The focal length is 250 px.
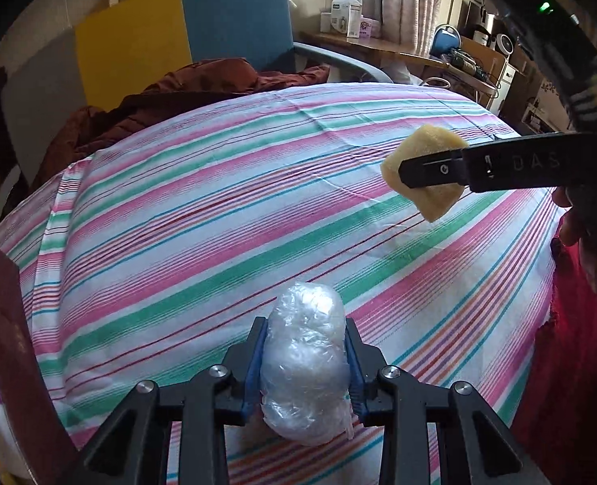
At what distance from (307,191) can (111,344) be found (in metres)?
0.187

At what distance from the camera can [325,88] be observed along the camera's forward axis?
35.9cm

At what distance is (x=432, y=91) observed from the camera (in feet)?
1.435

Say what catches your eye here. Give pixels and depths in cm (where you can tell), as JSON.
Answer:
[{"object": "red cloth", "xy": [570, 359]}, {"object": "shelf", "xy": [385, 49]}, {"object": "crumpled clear plastic bag", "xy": [304, 359]}, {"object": "striped cloth", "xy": [223, 218], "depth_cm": 18.1}]

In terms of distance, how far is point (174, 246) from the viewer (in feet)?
0.537

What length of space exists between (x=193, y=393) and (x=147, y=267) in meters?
0.123

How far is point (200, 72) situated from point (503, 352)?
58.5 centimetres

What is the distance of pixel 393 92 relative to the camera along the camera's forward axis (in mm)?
387

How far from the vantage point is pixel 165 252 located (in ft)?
0.527

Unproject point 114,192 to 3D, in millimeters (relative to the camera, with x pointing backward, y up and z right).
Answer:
(-202, 56, -192)

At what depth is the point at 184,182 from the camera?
0.682 ft

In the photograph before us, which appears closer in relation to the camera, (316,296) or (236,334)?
(316,296)

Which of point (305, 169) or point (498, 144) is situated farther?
point (305, 169)

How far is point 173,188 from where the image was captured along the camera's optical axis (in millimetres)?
202

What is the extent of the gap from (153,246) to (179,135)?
0.174 meters

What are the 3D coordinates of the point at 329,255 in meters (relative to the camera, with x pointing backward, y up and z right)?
(-0.164, -0.009, 0.020)

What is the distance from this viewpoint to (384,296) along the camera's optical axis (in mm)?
145

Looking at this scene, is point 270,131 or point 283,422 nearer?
point 283,422
